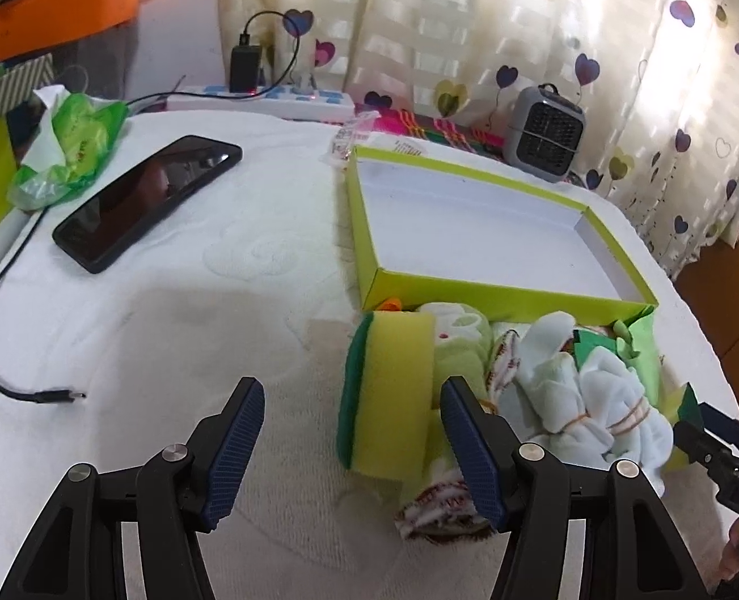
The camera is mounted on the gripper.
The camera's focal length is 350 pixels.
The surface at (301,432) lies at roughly 0.146 m from the camera.
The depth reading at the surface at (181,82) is 0.415 m.
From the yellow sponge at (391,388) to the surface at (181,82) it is 0.568 m.
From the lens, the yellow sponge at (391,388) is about 0.112 m away.
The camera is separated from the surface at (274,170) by 0.276 m.
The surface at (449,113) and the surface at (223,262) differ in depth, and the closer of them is the surface at (223,262).
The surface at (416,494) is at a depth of 0.104 m.
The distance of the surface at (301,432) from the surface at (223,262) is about 0.115 m.
